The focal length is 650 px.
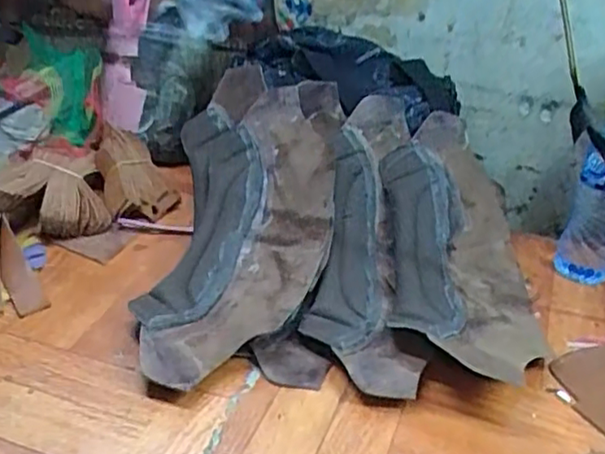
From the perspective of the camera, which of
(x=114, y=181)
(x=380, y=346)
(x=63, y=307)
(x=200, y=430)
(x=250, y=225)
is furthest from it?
(x=114, y=181)

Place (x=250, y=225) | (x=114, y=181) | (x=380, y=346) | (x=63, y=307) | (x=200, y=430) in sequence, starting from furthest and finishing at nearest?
(x=114, y=181) → (x=250, y=225) → (x=63, y=307) → (x=380, y=346) → (x=200, y=430)

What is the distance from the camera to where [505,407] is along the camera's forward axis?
0.545m

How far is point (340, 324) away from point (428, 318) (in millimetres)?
79

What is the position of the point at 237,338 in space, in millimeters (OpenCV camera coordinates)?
(-57, 97, 562)

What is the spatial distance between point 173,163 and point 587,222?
1.852 feet

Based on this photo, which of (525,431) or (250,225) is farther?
(250,225)

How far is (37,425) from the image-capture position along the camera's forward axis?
49.4 cm

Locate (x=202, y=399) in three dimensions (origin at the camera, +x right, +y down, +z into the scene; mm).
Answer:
(-81, 141, 526)

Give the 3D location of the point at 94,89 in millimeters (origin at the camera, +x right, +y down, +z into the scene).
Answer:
(-350, -231, 1076)

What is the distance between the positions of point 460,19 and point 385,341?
0.480m

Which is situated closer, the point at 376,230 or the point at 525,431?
the point at 525,431

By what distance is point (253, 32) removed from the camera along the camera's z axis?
1093 mm

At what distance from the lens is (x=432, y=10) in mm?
850

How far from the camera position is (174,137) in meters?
0.913

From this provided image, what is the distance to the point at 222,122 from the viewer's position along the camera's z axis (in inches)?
32.41

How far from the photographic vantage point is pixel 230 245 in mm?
683

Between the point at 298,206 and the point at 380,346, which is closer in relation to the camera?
the point at 380,346

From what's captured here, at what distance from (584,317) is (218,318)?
0.361m

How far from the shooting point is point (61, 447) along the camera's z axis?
47.7 centimetres

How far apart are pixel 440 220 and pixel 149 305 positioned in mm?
323

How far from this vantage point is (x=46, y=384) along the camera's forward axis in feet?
1.748

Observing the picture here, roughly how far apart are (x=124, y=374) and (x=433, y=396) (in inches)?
10.25
